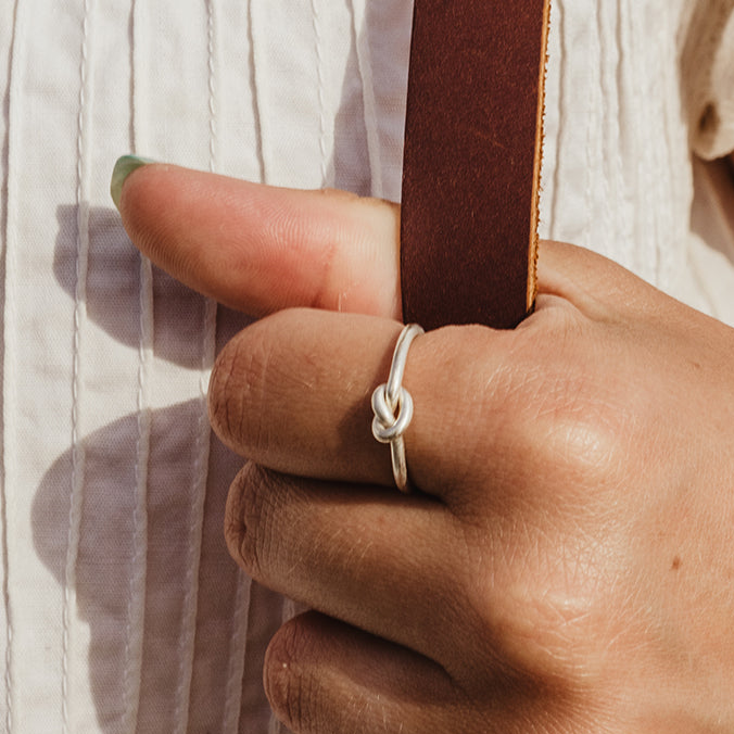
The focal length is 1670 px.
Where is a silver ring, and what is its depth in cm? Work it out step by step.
Location: (395, 407)
Opposite edges: (396, 489), (402, 327)
Apparent span = √((402 − 396)² + (489 − 327)²) = 162 px
Real span ≈ 2.0 cm
Depth = focal length × real span / apparent span = 1670 × 2.0 / 162 = 20.6 cm
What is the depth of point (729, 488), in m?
0.221
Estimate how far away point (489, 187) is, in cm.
21.8
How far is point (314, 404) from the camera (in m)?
0.214
